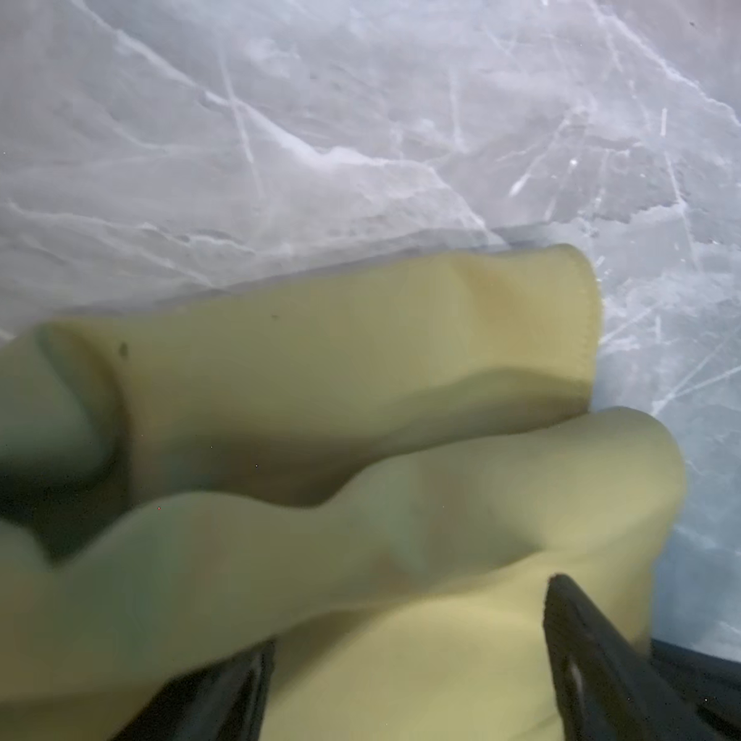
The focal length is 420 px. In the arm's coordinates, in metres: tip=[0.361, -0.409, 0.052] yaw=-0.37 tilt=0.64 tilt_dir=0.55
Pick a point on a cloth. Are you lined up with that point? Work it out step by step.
Cloth: pixel (323, 461)
Spot straight below the gripper: (363, 548)
Offset right in the picture ≈ -0.013 m
Offset up in the picture ≈ 0.026 m
Picture right, in the arm's axes = (cos(yaw), sin(yaw)) = (cos(-0.37), sin(-0.37)) = (0.932, -0.362)
Picture up, in the arm's axes = (-sin(yaw), cos(yaw)) = (0.362, 0.932)
Move = offset right * picture right + offset up * picture up = -0.013 * (0.932, -0.362) + 0.026 * (0.362, 0.932) = (-0.003, 0.029) m
Target = tip + move = (0.361, -0.409) + (-0.003, 0.029) = (0.358, -0.380) m
Distance to move = sqrt((-0.003)^2 + 0.029^2) = 0.029 m
Lined up (within 0.02 m)? 0.029 >= 0.02, so no
